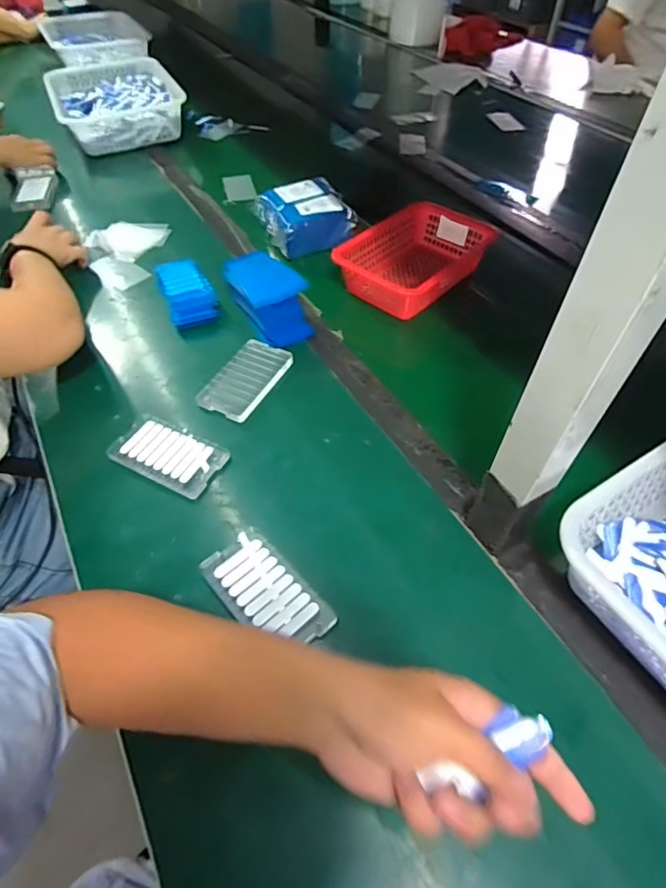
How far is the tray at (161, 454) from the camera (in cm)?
55.0
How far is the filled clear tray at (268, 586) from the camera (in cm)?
44.6
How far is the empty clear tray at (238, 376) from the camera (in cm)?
61.9
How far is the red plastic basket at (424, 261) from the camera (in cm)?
75.2
